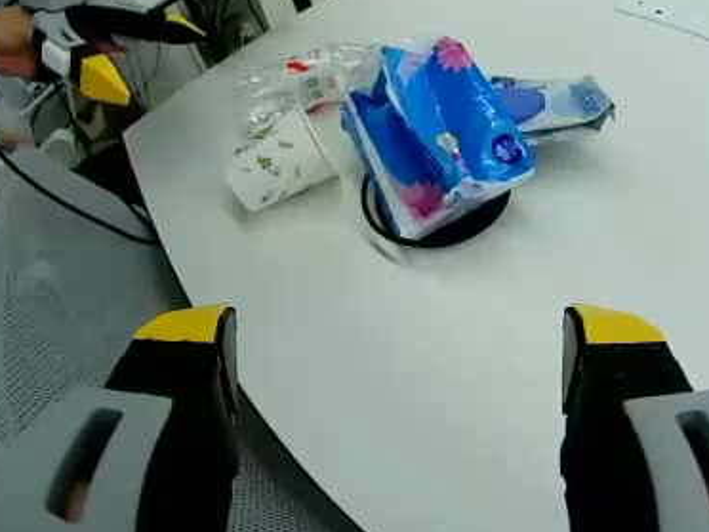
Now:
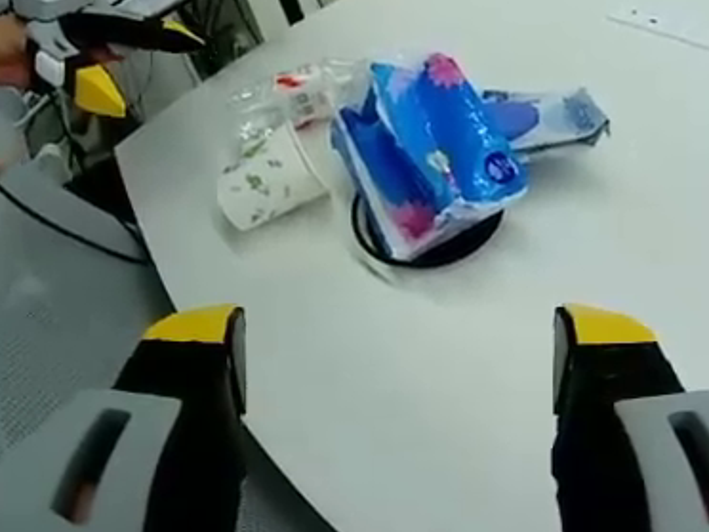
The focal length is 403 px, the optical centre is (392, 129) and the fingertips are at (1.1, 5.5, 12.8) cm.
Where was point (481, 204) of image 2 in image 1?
[488, 184]
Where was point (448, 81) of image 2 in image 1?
[457, 65]
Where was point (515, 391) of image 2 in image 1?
[523, 373]
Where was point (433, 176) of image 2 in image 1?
[442, 156]
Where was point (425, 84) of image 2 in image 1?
[435, 68]
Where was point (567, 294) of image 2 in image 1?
[574, 289]
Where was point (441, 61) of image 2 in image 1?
[450, 46]
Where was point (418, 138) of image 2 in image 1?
[427, 119]
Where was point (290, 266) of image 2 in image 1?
[300, 245]
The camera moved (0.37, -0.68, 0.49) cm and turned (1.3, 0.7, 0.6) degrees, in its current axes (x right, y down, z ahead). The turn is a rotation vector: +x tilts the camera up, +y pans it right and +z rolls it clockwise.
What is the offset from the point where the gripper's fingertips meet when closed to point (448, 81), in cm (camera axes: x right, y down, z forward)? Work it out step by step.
Match in image 1: (457, 65)
Lens distortion: small
Corrected for the turn = (457, 65) rotated by (-1.3, -0.7, -0.6) degrees = (451, 74)
Shift in y = 74 - 81 = -7 px, too small to triangulate
Depth ~ 29.9 cm
Right of the camera ~ 4.3 cm
Down from the camera ~ -3.7 cm
Offset = (right, down, depth) - fingertips = (4.3, -3.7, 29.9) - (1.1, 5.5, 12.8) = (3.2, -9.2, 17.1) cm
Between the fingers? no
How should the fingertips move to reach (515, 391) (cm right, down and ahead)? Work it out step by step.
Match in image 1: (523, 373)
Lens distortion: too large to triangulate
Depth ~ 18.5 cm
Right of the camera ~ 7.0 cm
Down from the camera ~ 14.9 cm
Offset = (right, down, depth) - fingertips = (7.0, 14.9, 18.5) - (1.1, 5.5, 12.8) = (5.9, 9.4, 5.7) cm
Between the fingers? no
